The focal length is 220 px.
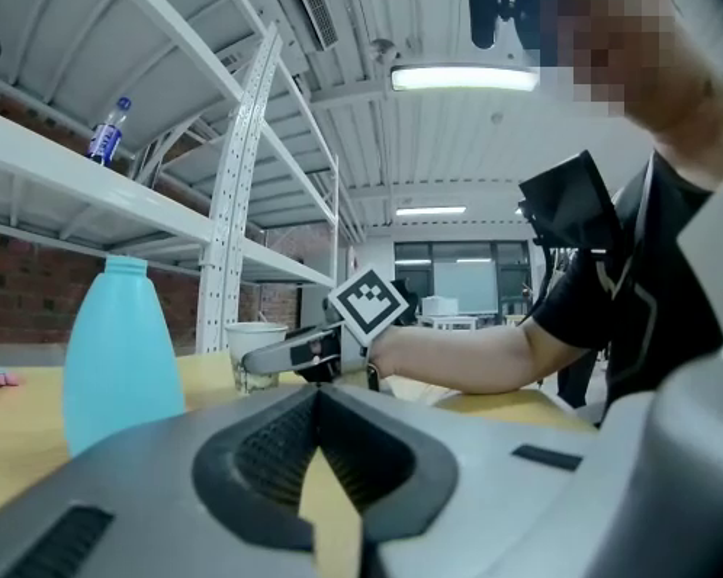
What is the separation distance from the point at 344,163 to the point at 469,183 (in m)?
1.98

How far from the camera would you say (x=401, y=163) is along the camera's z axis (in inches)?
108.58

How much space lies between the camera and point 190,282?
0.89m

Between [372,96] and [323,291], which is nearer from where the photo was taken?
[372,96]

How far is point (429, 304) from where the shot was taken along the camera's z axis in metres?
2.81

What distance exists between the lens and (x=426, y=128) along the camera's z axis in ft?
6.96

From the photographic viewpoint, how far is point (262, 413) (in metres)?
0.07

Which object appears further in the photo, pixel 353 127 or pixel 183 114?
pixel 353 127

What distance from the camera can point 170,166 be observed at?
60.4 centimetres

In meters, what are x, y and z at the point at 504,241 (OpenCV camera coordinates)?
(3.206, -1.001, 4.536)

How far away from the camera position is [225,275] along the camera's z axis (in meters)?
0.43

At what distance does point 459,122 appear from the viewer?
79.00 inches

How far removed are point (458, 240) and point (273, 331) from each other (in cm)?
495.1

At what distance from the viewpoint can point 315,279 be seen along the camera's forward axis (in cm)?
100.6

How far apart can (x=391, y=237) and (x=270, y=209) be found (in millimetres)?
3822

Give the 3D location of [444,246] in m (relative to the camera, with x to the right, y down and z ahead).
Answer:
(1.845, -0.920, 4.731)

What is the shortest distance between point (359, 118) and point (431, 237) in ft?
10.21

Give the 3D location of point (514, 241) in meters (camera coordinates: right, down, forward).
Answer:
(3.468, -1.005, 4.516)

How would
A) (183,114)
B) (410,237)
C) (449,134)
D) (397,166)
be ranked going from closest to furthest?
(183,114) < (449,134) < (397,166) < (410,237)

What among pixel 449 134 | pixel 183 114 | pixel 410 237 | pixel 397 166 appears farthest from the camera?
pixel 410 237

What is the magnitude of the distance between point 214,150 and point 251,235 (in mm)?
890

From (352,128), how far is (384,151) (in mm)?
559

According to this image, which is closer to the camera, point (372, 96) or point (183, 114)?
point (183, 114)
